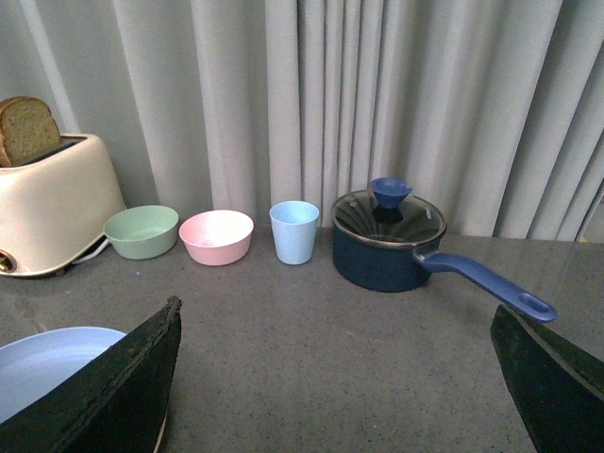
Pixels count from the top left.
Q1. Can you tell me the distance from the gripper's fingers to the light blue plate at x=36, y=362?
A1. ~17.1 inches

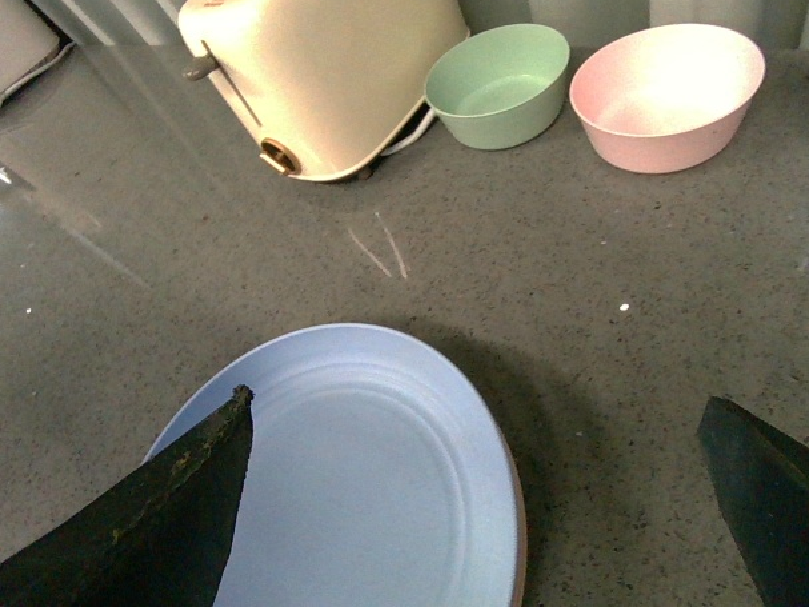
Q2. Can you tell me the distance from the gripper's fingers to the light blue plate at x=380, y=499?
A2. ~7.8 inches

